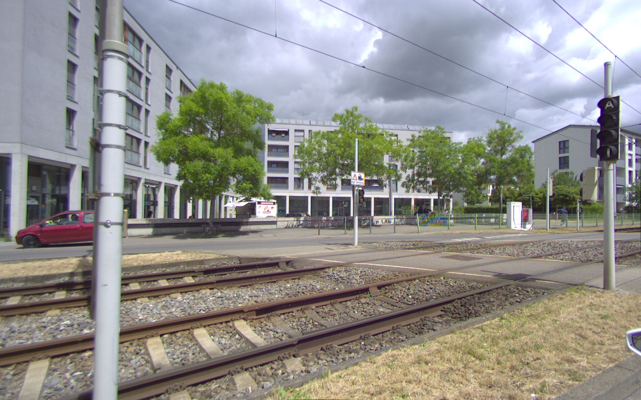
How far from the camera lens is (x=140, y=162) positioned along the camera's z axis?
28.6 metres

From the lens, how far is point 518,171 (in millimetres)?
27793

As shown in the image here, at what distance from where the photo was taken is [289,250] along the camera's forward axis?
426 inches

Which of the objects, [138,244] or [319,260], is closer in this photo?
[319,260]

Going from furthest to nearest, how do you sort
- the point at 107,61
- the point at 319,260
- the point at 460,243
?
the point at 460,243 > the point at 319,260 > the point at 107,61

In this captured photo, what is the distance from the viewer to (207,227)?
17.8 metres

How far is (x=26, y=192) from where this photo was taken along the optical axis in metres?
19.8

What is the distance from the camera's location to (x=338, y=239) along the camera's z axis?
568 inches

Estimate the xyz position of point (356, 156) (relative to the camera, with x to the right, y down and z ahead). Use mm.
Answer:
(1964, -2579, 19320)

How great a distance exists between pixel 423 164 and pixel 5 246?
24.6 metres

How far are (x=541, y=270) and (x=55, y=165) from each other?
27.6 m

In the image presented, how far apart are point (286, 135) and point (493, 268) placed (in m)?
54.3

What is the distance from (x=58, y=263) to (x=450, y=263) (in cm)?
993

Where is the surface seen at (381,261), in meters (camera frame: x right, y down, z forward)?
(1.54, 1.49, 8.66)

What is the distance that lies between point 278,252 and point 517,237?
11657 millimetres

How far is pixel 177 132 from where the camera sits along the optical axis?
1762 cm

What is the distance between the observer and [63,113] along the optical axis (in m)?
19.5

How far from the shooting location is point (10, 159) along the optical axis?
53.7 ft

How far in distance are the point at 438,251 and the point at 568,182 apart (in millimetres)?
48942

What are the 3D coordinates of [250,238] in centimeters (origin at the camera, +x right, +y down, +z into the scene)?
(-338, 165, 1545)

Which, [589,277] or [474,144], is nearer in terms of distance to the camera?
[589,277]

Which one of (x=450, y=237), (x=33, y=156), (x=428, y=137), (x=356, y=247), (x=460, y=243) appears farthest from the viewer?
(x=428, y=137)

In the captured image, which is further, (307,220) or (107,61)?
(307,220)
